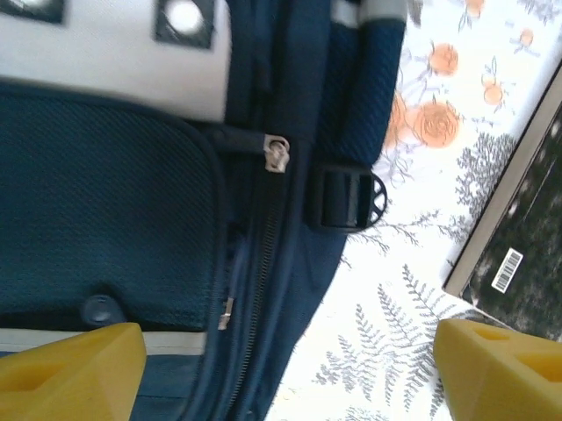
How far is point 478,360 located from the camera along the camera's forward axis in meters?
0.073

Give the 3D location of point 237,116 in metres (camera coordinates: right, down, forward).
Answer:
(-0.021, -0.042, 0.152)

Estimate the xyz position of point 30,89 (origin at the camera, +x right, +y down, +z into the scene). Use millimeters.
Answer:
(-98, -47, 131)

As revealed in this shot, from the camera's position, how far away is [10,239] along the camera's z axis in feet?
0.429

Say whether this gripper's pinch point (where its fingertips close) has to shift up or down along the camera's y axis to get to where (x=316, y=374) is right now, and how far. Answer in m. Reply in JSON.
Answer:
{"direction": "down", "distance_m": 0.063}

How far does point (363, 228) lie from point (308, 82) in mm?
73

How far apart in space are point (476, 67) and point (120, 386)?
0.792 ft

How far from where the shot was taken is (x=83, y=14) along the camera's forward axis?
0.455 feet

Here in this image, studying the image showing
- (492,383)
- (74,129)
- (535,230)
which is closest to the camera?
(492,383)

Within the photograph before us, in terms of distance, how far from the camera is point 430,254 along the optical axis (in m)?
0.209

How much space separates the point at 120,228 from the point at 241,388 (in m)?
0.094

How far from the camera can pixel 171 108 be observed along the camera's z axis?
147mm

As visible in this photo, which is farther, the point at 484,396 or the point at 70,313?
the point at 70,313

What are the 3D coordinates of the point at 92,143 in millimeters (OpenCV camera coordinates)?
(-76, -27, 134)

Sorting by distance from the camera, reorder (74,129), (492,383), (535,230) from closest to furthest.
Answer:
1. (492,383)
2. (74,129)
3. (535,230)

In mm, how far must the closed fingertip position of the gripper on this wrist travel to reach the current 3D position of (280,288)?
65

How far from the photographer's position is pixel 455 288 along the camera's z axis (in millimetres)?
202

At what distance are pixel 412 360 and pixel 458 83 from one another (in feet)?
0.565

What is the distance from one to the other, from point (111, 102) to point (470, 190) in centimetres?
20.1

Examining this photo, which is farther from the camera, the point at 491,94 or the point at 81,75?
the point at 491,94

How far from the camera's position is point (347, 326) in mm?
203

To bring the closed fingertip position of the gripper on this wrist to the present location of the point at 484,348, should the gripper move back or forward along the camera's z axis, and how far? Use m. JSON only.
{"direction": "back", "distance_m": 0.022}

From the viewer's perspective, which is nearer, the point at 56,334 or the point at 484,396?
the point at 484,396

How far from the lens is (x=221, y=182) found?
0.475ft

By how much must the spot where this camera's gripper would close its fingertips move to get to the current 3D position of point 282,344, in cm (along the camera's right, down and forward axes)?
(-0.3, 3.1, 7.3)

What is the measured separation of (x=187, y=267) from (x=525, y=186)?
19.5 centimetres

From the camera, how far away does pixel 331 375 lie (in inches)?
7.98
